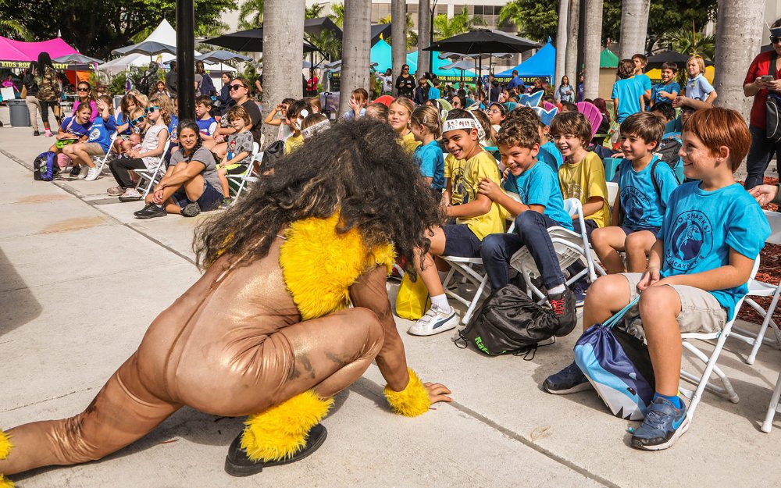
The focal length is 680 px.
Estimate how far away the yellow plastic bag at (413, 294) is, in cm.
472.7
